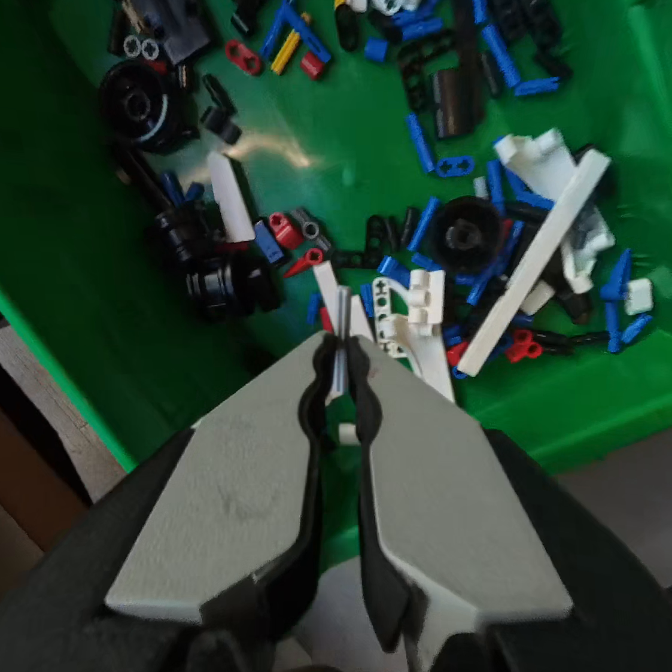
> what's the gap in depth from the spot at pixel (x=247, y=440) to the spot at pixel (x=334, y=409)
about 160 mm
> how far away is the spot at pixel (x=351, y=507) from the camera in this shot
about 234 mm
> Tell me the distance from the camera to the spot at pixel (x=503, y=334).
about 227 mm
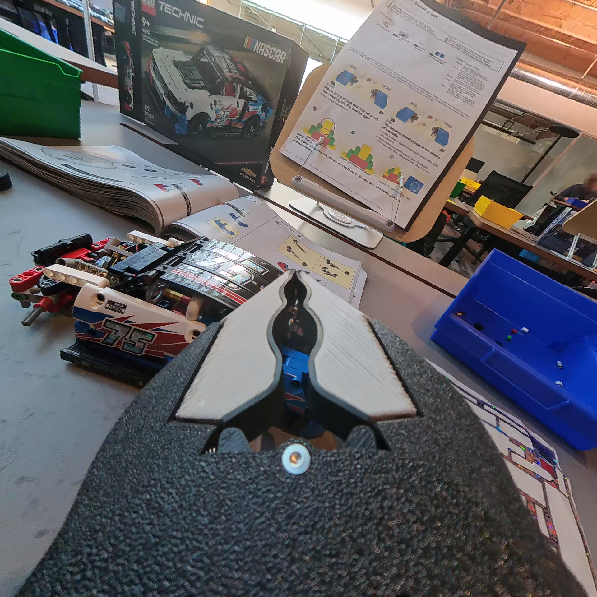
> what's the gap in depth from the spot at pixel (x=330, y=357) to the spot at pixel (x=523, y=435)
about 183 mm
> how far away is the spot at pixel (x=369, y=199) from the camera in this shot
about 474 mm
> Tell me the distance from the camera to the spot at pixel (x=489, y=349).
about 290 mm
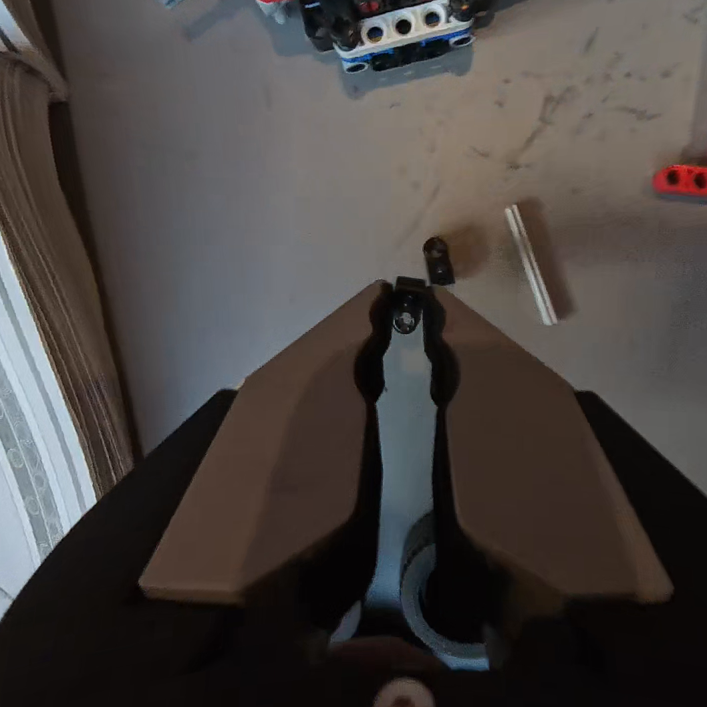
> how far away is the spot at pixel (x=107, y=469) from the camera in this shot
about 178 mm
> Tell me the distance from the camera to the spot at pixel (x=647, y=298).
about 162 mm
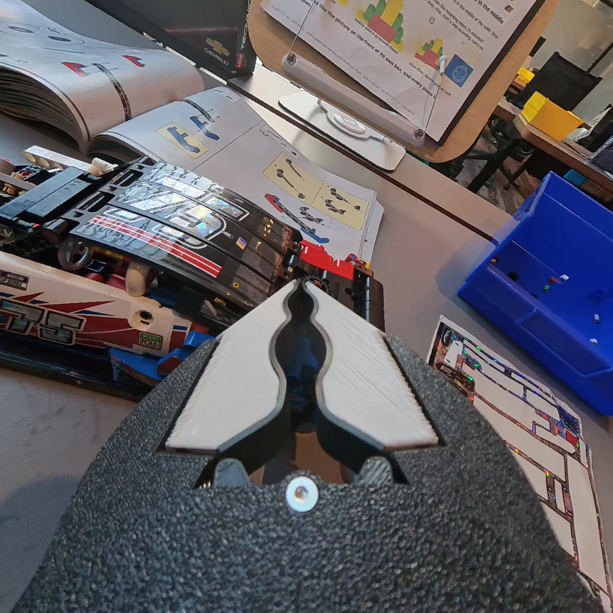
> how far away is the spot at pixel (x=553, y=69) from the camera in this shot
about 2404 mm
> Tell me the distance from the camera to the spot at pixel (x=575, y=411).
about 278 mm
